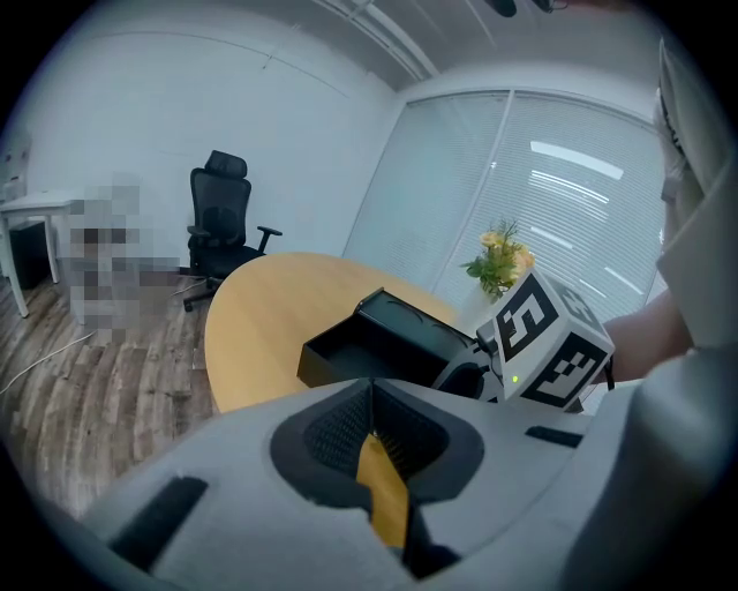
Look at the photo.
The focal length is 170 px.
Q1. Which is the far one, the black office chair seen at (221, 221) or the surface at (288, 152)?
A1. surface at (288, 152)

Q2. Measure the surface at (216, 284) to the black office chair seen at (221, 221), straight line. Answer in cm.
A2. 51.0

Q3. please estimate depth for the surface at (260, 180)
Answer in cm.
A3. 125.8

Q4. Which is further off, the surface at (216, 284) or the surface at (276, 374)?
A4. surface at (216, 284)

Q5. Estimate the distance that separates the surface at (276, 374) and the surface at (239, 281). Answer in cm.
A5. 23.9

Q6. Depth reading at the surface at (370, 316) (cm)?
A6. 26.4

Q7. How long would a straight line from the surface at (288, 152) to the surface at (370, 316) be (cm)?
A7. 181.0

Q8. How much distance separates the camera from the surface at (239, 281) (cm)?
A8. 31.0

